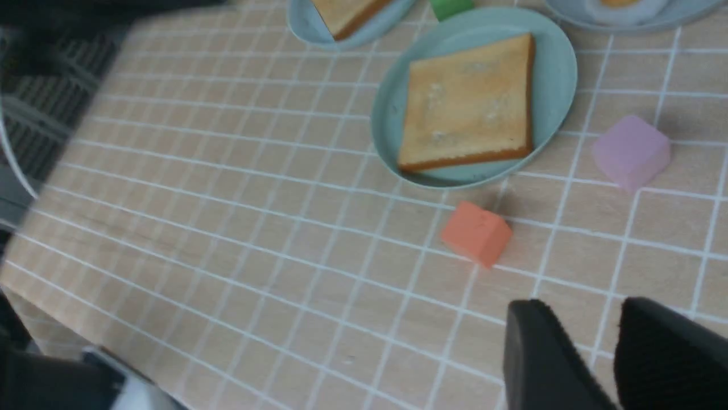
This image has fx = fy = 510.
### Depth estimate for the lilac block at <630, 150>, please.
Relative to the camera, the lilac block at <630, 150> sits at a depth of 0.352 meters.

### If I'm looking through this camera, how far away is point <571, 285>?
In camera coordinates, point <571, 285> has a depth of 0.367 meters.

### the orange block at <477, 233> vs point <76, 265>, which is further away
Between the orange block at <477, 233> and point <76, 265>, the object deeper in the scene is point <76, 265>.

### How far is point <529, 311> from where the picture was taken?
The estimated depth of point <529, 311> from the camera is 0.103 meters.

